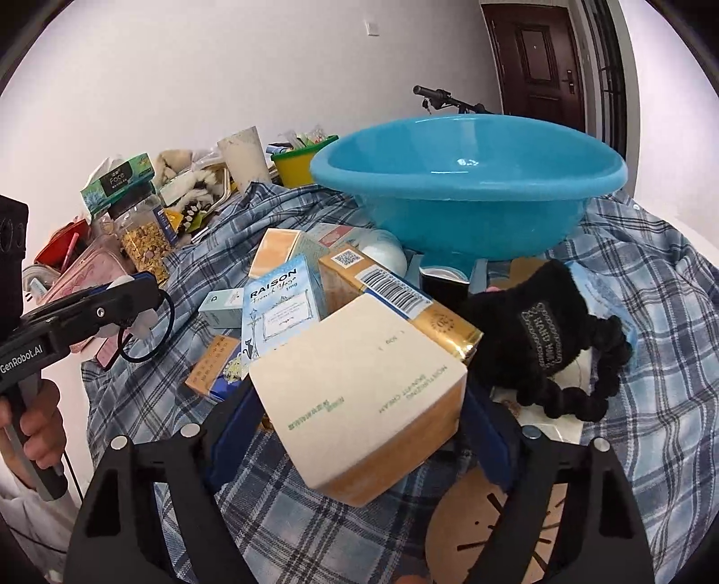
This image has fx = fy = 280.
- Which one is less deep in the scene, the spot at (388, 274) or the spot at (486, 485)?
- the spot at (486, 485)
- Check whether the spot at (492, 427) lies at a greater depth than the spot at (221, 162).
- nope
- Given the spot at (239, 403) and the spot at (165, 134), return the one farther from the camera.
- the spot at (165, 134)
